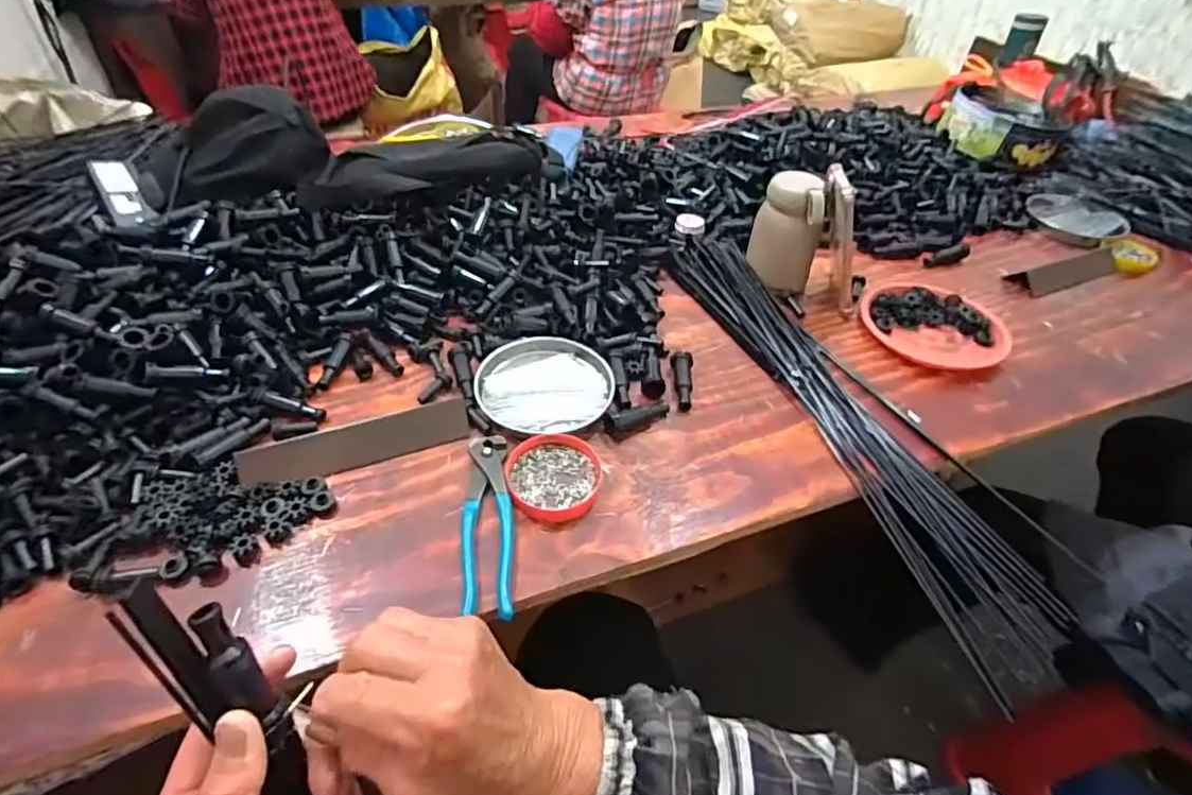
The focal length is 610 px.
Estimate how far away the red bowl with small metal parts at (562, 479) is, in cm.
52.7
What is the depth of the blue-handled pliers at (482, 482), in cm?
49.3
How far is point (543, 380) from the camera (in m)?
0.603
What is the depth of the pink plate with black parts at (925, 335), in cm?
72.0
